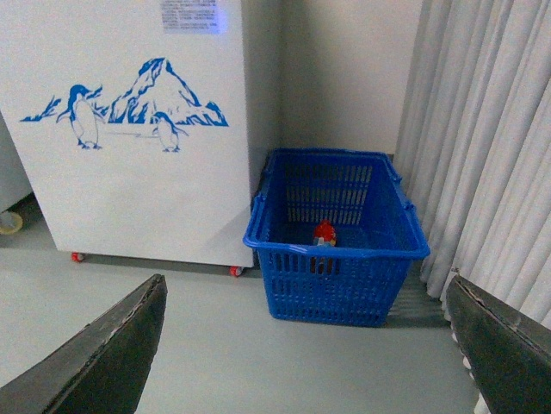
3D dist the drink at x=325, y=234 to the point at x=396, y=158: 38.3 cm
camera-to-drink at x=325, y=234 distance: 95.9 cm
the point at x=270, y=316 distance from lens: 81.3 cm
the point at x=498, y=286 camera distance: 57.1 cm
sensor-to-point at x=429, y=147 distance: 84.0 cm
